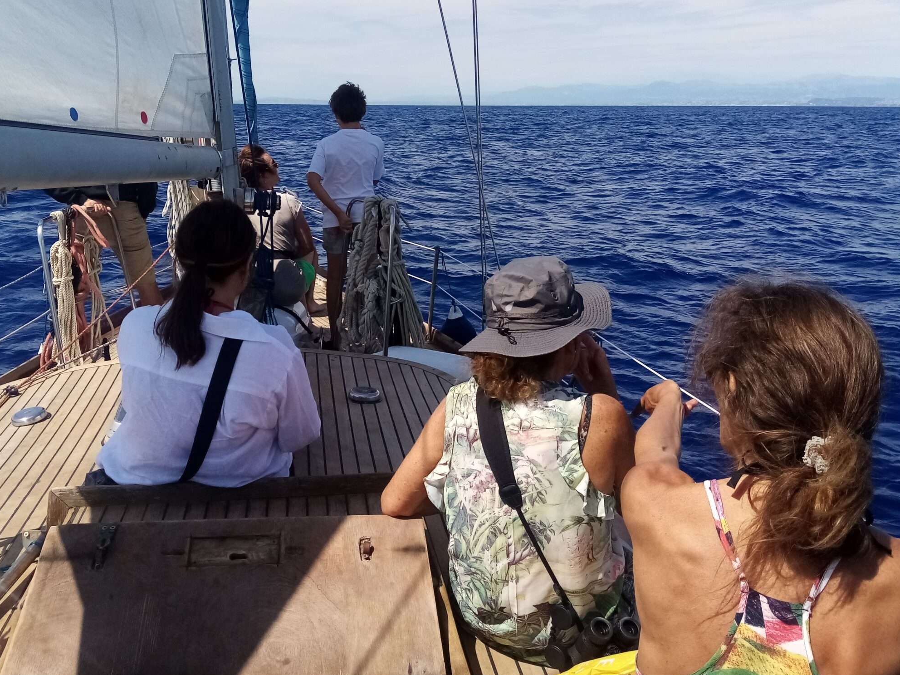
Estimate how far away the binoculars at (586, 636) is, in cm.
172.9
